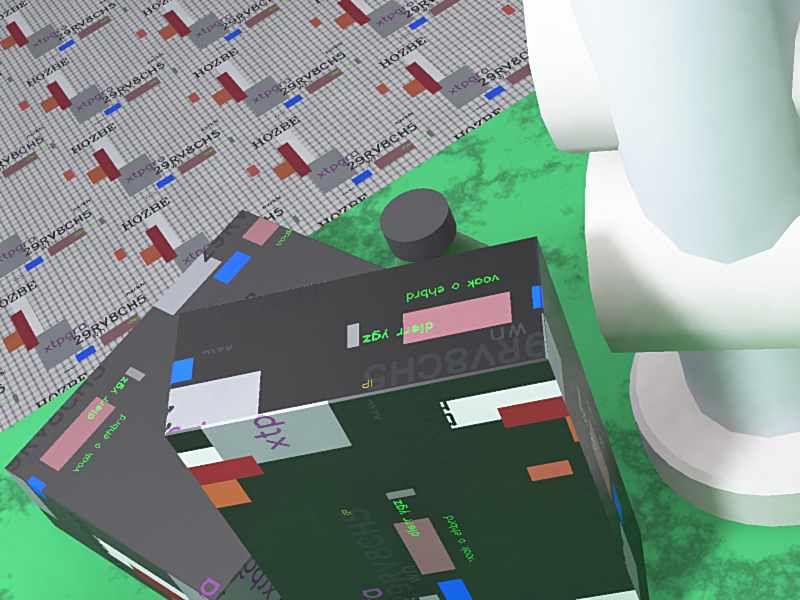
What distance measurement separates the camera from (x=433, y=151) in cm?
223.2

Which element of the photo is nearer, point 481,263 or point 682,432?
point 481,263

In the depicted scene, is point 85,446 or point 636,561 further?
point 85,446

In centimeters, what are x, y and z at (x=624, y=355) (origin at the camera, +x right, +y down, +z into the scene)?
(11.9, 2.9, 80.7)

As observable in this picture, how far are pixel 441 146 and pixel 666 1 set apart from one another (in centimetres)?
174.3

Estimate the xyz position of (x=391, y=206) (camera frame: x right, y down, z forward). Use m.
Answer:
(-0.004, -0.039, 0.644)

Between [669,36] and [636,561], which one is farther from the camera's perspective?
[636,561]

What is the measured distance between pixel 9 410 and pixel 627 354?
1510 millimetres

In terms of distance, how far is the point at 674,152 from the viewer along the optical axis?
56.2 cm

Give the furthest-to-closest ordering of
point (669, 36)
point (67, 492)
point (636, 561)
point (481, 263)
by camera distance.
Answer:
point (67, 492), point (636, 561), point (481, 263), point (669, 36)

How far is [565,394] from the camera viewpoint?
1.854 feet

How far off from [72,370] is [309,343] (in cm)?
164.8

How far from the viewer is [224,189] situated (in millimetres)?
2318

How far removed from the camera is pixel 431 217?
63.2cm

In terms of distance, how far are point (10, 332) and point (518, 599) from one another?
1.714 metres

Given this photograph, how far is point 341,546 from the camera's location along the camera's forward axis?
2.067ft

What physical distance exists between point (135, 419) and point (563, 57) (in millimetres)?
344

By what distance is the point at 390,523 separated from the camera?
61.7 centimetres

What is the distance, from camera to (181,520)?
0.747 metres

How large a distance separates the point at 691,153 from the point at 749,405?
175 mm

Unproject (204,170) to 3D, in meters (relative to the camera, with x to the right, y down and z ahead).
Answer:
(-0.302, -0.200, 2.361)

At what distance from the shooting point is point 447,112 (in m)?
2.277

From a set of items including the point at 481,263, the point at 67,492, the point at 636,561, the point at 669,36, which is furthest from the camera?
the point at 67,492
